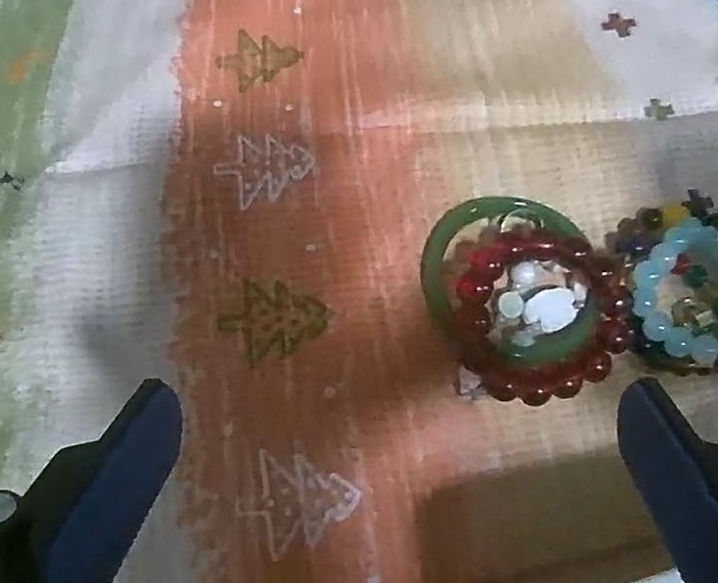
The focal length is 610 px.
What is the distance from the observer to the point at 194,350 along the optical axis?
222mm

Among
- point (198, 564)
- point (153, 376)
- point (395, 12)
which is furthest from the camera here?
point (395, 12)

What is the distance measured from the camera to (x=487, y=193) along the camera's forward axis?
0.247m

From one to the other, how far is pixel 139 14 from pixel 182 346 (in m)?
0.188

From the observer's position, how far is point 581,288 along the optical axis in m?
0.231

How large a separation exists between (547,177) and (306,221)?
0.343 feet

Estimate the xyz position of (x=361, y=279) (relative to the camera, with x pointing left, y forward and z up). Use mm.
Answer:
(-1, 233, 5)

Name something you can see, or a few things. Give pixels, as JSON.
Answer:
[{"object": "green bangle", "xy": [451, 235]}, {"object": "light blue bead bracelet", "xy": [710, 341]}, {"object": "red bead bracelet", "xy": [548, 380]}]

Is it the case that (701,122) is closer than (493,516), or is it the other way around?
(493,516)

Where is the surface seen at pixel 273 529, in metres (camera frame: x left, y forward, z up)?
(0.030, 0.197, -0.082)

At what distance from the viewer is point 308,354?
22.2cm

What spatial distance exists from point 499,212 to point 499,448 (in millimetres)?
96

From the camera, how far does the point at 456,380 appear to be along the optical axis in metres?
0.219

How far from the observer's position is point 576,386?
8.48 inches

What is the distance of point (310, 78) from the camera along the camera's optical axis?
26.9 cm

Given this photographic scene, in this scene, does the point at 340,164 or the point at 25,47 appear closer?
the point at 340,164

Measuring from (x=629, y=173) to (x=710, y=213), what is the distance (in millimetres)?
43

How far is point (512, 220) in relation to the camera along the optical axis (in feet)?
0.796
